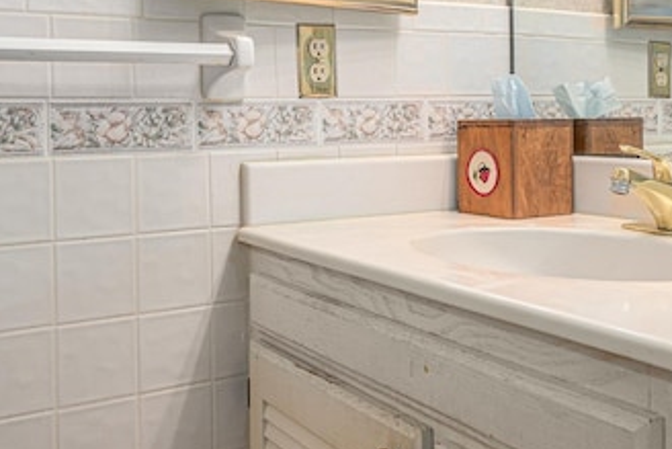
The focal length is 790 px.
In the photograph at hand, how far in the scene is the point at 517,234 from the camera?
112 centimetres

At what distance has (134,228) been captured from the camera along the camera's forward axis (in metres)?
1.09

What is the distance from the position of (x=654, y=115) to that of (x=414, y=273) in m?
0.63

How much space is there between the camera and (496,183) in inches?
48.3

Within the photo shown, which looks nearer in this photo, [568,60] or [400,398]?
[400,398]

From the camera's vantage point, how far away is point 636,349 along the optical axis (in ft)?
1.86

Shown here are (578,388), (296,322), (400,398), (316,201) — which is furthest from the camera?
(316,201)

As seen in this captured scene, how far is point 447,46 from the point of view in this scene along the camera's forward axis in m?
1.34

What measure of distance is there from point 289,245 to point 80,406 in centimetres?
37

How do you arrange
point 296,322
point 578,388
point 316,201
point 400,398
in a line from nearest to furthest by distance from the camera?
1. point 578,388
2. point 400,398
3. point 296,322
4. point 316,201

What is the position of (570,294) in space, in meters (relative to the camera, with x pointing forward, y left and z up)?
(0.70, -0.20, -0.06)

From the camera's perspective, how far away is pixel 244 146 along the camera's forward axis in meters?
1.16

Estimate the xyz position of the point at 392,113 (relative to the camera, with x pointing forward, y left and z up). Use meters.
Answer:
(1.29, -0.09, 0.18)

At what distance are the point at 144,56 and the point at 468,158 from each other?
57cm

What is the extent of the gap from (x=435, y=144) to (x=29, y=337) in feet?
2.32

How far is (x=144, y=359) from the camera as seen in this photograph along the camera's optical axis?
44.0 inches

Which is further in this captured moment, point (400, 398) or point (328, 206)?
point (328, 206)

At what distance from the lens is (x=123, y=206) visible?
1.08 meters

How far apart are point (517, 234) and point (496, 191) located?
13 cm

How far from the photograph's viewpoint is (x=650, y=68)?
1226 millimetres

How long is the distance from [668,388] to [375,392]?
368mm

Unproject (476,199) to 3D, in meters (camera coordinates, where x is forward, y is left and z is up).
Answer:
(1.27, -0.23, 0.04)
